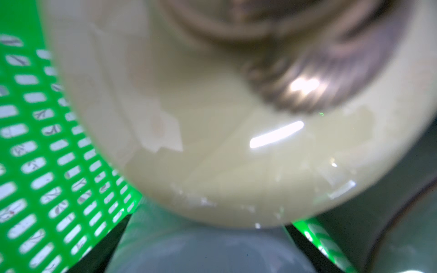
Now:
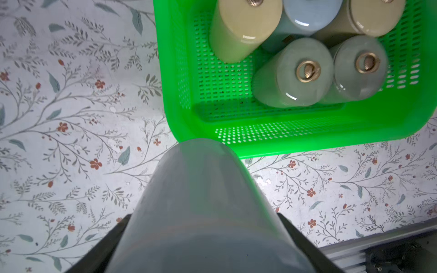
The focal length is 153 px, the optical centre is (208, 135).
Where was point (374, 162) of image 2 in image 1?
out of view
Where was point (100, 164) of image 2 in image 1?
out of view
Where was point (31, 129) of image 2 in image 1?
out of view
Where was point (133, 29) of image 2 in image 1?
out of view
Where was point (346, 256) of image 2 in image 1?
out of view
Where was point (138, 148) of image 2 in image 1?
out of view
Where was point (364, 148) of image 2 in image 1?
out of view
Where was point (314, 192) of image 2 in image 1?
out of view
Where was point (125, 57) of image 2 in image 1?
out of view
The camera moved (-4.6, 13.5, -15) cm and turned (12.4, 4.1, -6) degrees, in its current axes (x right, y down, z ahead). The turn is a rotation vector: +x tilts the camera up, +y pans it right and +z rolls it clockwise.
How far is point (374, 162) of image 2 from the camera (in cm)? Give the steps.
Match in image 1: out of view, so can't triangulate
Depth ≈ 32.3 cm
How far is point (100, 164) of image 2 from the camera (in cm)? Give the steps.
Match in image 1: out of view, so can't triangulate
Depth ≈ 26.4 cm
